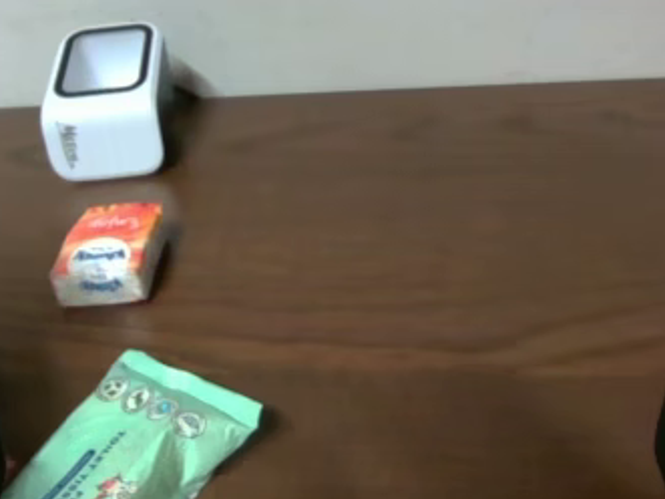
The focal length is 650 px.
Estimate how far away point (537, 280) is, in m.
0.364
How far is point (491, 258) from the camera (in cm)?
38.3
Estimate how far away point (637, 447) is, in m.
0.269
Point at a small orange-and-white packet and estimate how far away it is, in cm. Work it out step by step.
Location: (111, 250)
Edges: (59, 254), (159, 254)
Size in pixels = 159 - 59 = 100 px
Actual size ≈ 5.5 cm
Depth = focal length * actual size / size in pixels = 650 * 5.5 / 100 = 35.8 cm
